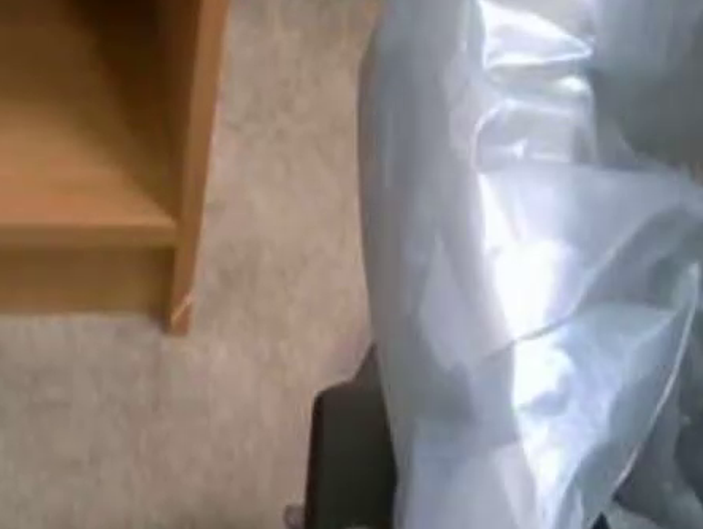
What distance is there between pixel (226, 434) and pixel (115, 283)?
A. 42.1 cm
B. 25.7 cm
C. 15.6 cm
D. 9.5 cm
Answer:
D
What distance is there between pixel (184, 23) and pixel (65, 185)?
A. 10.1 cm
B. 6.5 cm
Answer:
A
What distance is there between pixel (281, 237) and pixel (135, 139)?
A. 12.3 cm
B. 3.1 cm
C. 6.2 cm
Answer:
A
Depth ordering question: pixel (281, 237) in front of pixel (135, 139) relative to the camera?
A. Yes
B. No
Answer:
B
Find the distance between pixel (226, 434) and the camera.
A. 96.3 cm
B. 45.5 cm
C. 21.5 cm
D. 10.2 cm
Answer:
B
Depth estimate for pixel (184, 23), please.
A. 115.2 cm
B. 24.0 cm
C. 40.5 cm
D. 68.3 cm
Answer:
C
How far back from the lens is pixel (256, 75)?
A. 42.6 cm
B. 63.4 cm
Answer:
B
